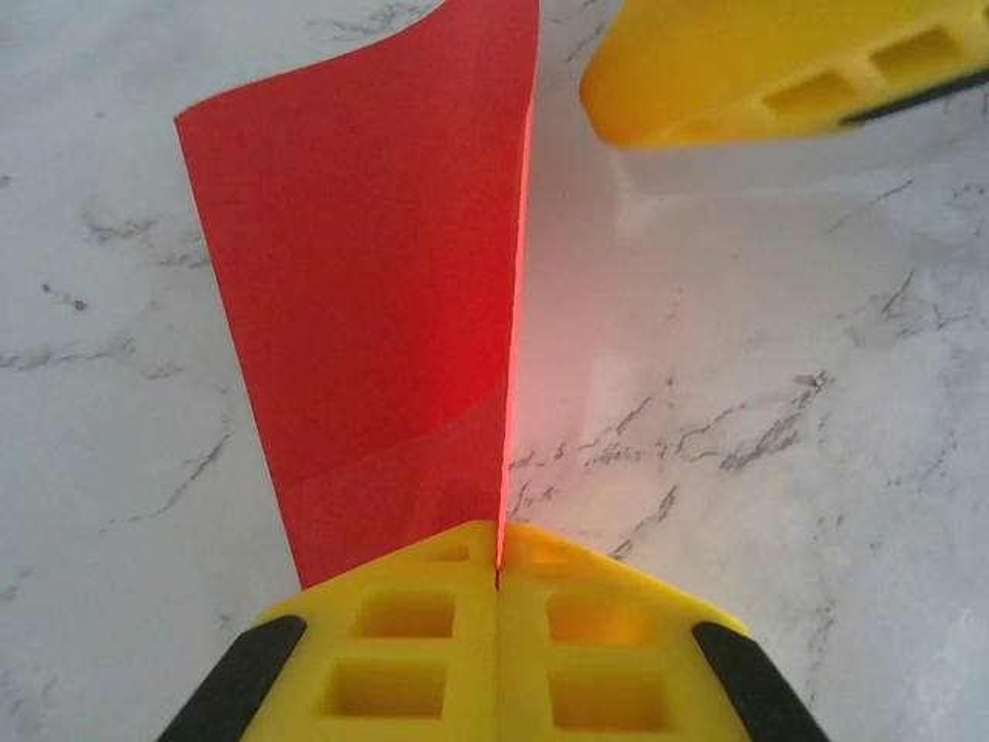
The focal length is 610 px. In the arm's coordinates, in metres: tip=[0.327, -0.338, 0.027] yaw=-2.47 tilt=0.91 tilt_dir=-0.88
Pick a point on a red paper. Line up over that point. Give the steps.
Red paper: pixel (359, 178)
Going straight down, the gripper lands at: (501, 565)
Gap right in the image ≈ -0.032 m
Gap up in the image ≈ 0.083 m
Image right, in the arm's axes = (cos(yaw), sin(yaw)) = (cos(-2.47), sin(-2.47)) = (-0.783, -0.622)
Image up, in the arm's axes = (-sin(yaw), cos(yaw)) = (0.622, -0.783)
Move = gap right · image right + gap up · image up = -0.032 · (-0.783, -0.622) + 0.083 · (0.622, -0.783) = (0.077, -0.045) m
Goal = tip + move = (0.327, -0.338) + (0.077, -0.045) = (0.404, -0.383) m
Distance to move = √(0.077² + (-0.045)²) = 0.089 m
Lined up before moving (within 0.02 m)? 0.089 ≥ 0.02, so no
